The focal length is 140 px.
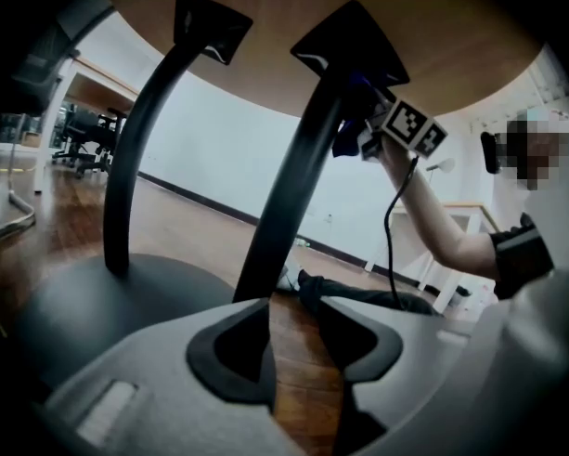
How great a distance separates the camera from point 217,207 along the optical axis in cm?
146.5

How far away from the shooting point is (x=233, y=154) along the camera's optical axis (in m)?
1.347

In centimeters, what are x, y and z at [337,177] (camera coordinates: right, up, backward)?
(53.5, 51.3, -132.8)

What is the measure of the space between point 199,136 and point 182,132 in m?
0.295

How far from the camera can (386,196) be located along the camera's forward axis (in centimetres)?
130.9

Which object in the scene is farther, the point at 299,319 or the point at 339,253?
the point at 339,253

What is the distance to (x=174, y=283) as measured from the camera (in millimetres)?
334

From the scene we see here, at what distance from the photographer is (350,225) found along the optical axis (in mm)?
1409

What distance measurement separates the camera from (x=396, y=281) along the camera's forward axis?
51.70 inches

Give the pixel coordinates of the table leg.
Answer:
(286,180)

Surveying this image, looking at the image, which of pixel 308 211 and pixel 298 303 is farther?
pixel 308 211

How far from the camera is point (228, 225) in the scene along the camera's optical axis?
115.5 centimetres

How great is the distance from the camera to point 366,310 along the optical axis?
73mm

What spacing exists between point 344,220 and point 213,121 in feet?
6.039

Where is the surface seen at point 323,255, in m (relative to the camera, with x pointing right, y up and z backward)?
(0.400, -0.286, -1.386)

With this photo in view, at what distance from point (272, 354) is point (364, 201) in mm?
1513

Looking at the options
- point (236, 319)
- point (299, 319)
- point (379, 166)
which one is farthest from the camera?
point (379, 166)

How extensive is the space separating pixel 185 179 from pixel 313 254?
5.523ft
